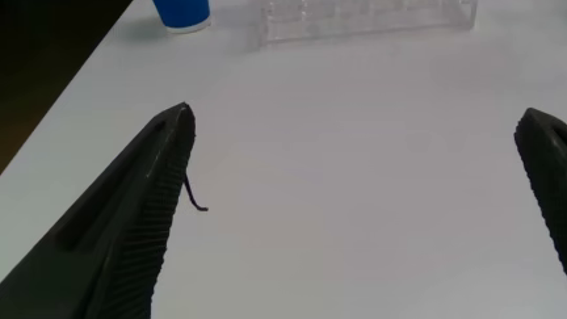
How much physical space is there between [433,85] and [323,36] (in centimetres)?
14.7

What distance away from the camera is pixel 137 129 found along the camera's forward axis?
0.384 metres

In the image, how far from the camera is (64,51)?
229.2 cm

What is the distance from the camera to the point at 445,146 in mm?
314

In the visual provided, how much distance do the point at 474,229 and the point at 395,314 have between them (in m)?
0.077

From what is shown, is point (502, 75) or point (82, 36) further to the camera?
point (82, 36)

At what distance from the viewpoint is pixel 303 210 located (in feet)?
0.952

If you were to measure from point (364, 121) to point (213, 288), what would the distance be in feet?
0.582

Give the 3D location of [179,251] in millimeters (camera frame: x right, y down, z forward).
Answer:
(-66, 58, 281)

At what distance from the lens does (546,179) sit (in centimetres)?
9.8

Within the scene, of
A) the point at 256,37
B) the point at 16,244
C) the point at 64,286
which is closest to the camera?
the point at 64,286

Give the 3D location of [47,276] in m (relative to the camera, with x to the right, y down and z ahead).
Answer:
(-0.038, 0.019, 0.072)

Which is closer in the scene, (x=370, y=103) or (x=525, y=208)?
(x=525, y=208)

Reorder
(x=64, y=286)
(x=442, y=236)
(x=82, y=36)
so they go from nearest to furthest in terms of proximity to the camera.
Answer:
(x=64, y=286), (x=442, y=236), (x=82, y=36)

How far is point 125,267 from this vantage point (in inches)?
3.16

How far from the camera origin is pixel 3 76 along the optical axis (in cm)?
218.6

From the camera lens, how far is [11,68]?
7.333 feet

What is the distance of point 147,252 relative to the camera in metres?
0.089

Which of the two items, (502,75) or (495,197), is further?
(502,75)

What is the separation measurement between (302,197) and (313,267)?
5.6 centimetres

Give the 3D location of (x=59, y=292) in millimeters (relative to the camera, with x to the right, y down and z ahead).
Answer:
(-34, 20, 69)

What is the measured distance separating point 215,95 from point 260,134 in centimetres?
7.9
